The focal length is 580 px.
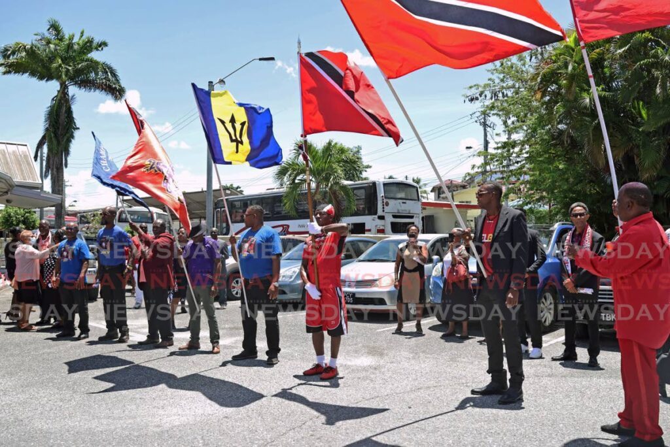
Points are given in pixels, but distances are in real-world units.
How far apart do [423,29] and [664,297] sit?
2957 mm

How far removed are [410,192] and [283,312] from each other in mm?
12614

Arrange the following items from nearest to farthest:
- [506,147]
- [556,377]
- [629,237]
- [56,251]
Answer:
[629,237], [556,377], [56,251], [506,147]

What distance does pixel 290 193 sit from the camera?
75.3 ft

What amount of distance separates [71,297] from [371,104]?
18.9 feet

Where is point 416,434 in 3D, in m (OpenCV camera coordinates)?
(0.60, 1.56, 4.25)

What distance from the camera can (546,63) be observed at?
19922 mm

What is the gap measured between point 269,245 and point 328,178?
52.9 feet

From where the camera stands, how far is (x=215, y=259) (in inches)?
311

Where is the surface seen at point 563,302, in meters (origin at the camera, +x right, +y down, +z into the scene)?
(3.06, 1.06, 7.73)

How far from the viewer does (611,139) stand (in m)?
17.8

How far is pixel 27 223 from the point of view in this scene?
123ft

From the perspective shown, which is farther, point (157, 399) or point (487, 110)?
point (487, 110)

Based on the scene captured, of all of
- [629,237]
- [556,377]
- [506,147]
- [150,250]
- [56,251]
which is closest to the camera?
[629,237]

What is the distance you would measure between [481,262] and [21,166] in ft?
67.5

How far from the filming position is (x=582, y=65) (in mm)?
17844

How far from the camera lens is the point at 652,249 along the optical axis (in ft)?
12.7

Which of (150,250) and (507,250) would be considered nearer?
(507,250)

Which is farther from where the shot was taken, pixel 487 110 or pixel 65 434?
pixel 487 110

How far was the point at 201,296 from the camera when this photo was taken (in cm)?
780

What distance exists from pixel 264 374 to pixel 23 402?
232 centimetres

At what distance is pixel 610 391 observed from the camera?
5.41 m

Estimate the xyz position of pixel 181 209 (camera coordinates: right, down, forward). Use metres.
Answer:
(-2.05, -0.19, 7.71)
